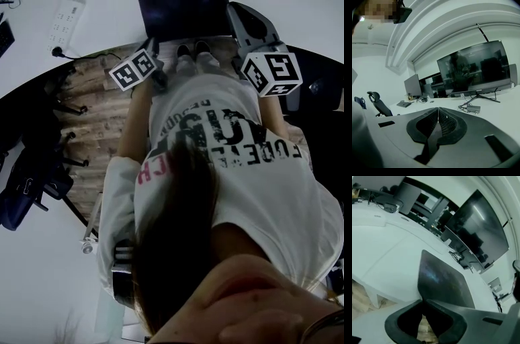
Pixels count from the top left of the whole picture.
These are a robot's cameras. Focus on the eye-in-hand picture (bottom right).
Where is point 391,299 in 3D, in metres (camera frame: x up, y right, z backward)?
(-0.058, -0.064, -0.070)

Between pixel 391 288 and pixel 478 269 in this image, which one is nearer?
pixel 391 288

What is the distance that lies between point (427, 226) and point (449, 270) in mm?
736

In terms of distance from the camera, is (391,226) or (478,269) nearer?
(391,226)

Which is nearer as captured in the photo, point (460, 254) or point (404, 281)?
point (404, 281)

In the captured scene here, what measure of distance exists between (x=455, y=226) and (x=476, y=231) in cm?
16.0

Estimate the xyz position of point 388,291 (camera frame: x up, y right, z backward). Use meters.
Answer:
(-0.045, -0.069, -0.071)

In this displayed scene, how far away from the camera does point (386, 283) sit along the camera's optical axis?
7.7cm

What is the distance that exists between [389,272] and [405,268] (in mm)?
35

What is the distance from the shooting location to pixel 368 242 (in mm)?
94

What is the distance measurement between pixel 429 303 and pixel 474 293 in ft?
1.048

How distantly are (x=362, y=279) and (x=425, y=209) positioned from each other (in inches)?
36.06

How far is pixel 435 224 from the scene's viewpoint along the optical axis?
2.646 ft

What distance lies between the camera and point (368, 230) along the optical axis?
113 millimetres

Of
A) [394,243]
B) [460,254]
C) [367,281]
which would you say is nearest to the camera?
[367,281]

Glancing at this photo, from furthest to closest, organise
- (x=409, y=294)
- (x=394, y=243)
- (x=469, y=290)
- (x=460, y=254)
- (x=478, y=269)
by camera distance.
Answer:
(x=478, y=269)
(x=460, y=254)
(x=469, y=290)
(x=394, y=243)
(x=409, y=294)

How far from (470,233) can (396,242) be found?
0.481 m

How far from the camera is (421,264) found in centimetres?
16.8

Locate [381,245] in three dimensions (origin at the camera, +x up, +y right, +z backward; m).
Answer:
(0.039, -0.124, -0.116)

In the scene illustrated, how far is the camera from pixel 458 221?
0.409 m

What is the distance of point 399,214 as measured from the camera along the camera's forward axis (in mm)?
419

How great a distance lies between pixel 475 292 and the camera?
0.332m

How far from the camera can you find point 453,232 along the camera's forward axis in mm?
452
